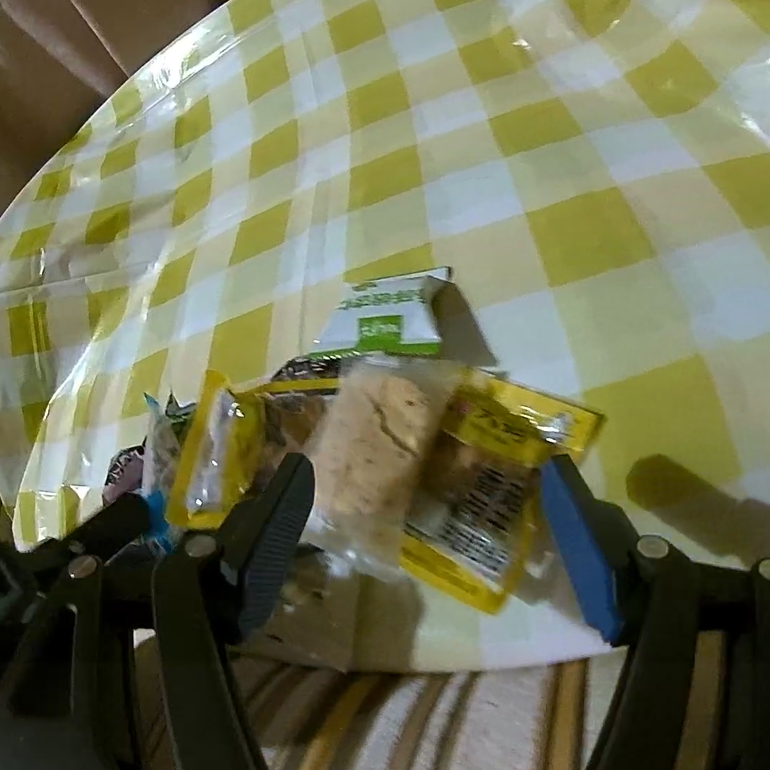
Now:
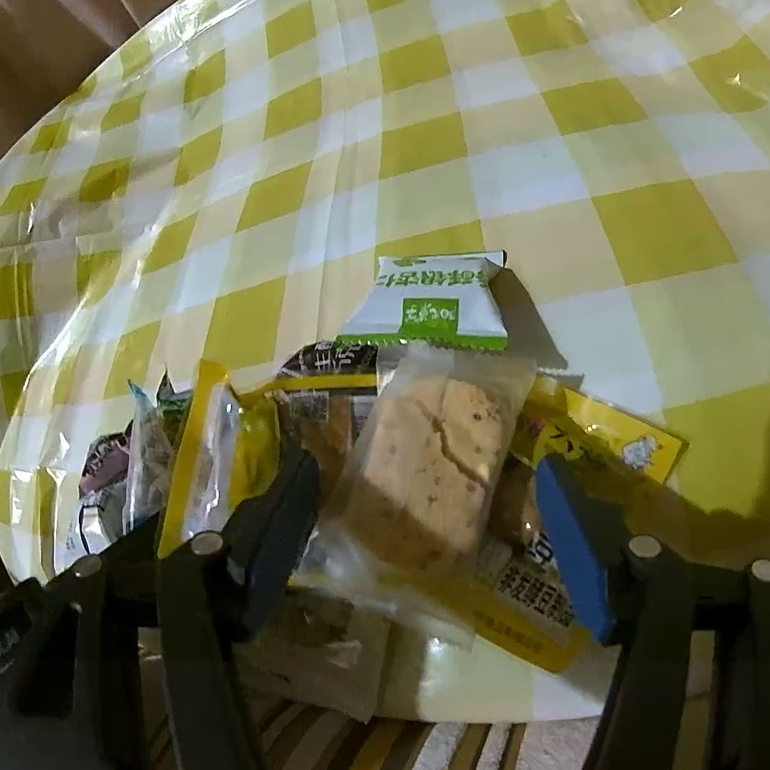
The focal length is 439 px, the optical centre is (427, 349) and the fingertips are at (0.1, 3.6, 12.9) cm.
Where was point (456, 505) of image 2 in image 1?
[388, 467]
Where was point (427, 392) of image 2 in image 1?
[371, 385]
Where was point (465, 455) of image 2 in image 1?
[399, 430]
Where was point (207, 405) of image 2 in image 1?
[210, 404]
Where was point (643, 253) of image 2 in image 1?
[568, 258]
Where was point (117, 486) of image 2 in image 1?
[136, 491]
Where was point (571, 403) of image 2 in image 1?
[497, 389]
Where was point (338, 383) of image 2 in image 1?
[312, 386]
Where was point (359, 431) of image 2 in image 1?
[323, 417]
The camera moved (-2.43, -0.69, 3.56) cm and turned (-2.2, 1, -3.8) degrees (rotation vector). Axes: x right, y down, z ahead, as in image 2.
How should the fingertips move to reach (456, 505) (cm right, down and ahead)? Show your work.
In image 1: (388, 467)
Lens distortion: small
With the camera's turn undone = (388, 467) rotated by (2.2, -1, 3.8) degrees = (374, 446)
Shift in x = 374 - 456 = -82 px
Pixels from centre = 374 - 427 = -53 px
Depth = (focal length × move right - pixels from centre × move ahead) / shift = (439 × (-2.43) - (-53) × 3.56) / (-82) = (-1066.77 - (-188.68)) / (-82) = -878.09 / (-82) = 10.7 cm
Right of the camera ≈ 0.7 cm
Down from the camera ≈ 4.0 cm
From the fingertips = (right, down, depth) - fingertips = (0.7, 4.0, 10.7) - (0.1, 3.6, 12.9) = (0.6, 0.4, -2.2) cm
Would the fingertips close on that exact spot? yes
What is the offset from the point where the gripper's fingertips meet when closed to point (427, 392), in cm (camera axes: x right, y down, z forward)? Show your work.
In image 1: (371, 385)
Lens distortion: small
With the camera's turn undone = (371, 385) rotated by (2.2, -1, 3.8) degrees = (362, 364)
Shift in x = 362 - 427 = -65 px
Pixels from centre = 362 - 427 = -65 px
Depth = (focal length × move right - pixels from centre × move ahead) / shift = (439 × (-2.43) - (-65) × 3.56) / (-65) = (-1066.77 - (-231.4)) / (-65) = -835.37 / (-65) = 12.9 cm
Right of the camera = (x - centre x) × depth / focal length = (427 - 427) × 12.9 / 439 = 0.0 cm
Down from the camera = (y - centre y) × depth / focal length = (392 - 349) × 12.9 / 439 = 1.3 cm
From the fingertips = (right, down, depth) - fingertips = (0.0, 1.3, 12.9) - (0.1, 3.6, 12.9) = (-0.1, -2.3, 0.0) cm
Would the fingertips close on that exact spot? no
